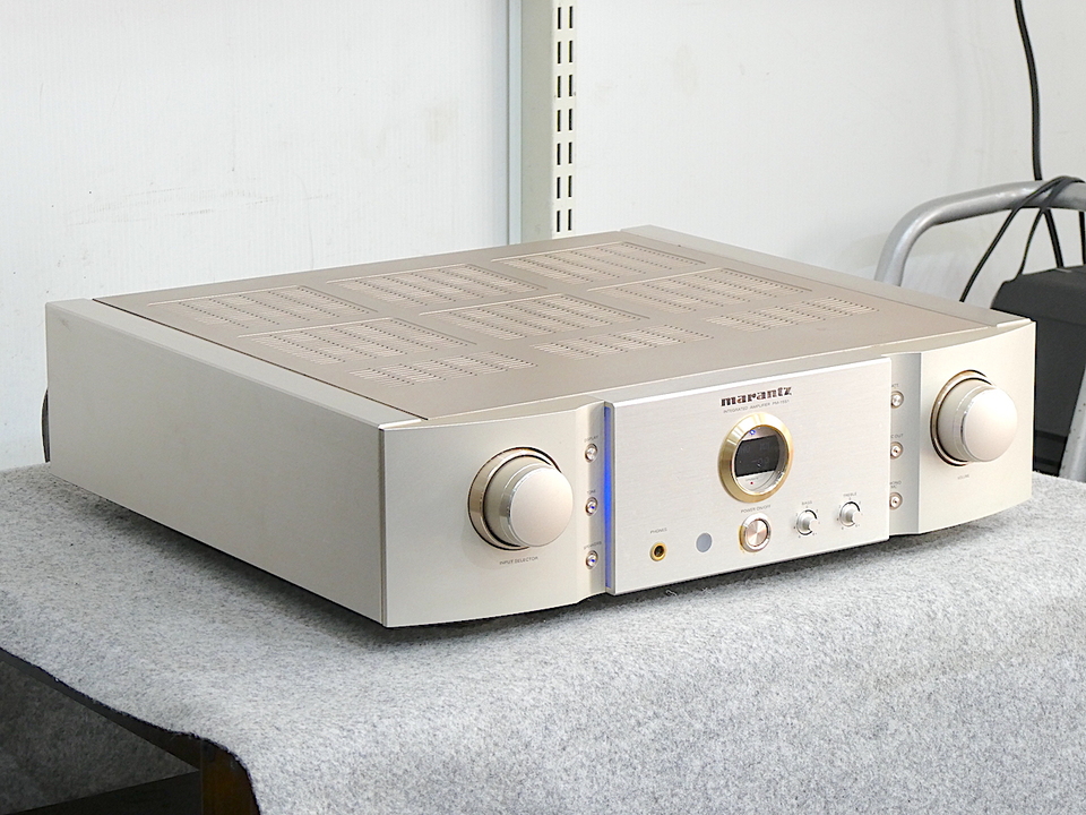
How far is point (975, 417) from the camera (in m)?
1.828
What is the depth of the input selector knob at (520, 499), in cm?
167.2
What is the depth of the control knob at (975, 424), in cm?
184.0
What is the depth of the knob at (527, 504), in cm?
167.2
